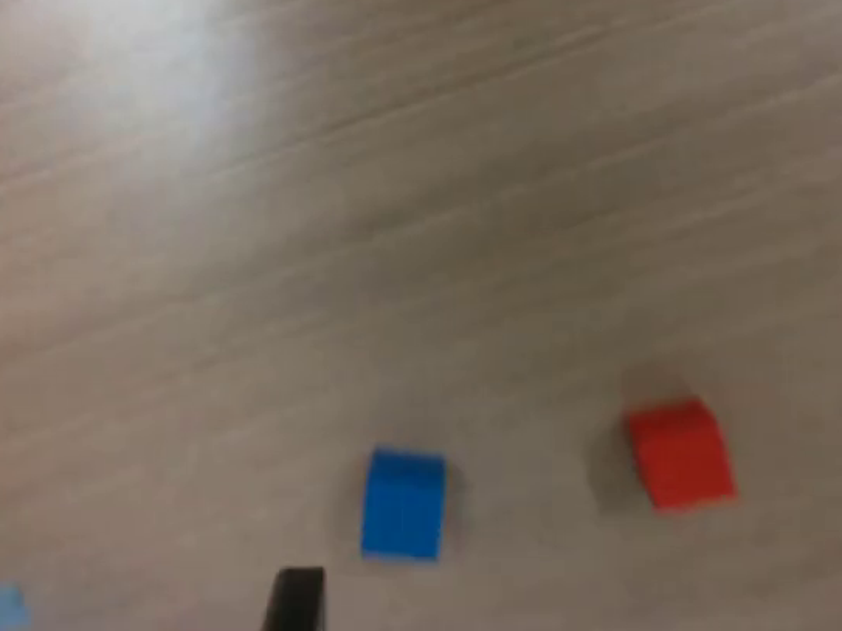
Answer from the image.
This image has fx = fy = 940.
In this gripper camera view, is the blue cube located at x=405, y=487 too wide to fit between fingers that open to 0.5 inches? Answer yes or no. yes
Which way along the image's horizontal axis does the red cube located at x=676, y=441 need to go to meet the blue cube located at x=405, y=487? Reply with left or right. left
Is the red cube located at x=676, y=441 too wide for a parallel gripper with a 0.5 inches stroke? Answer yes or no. yes
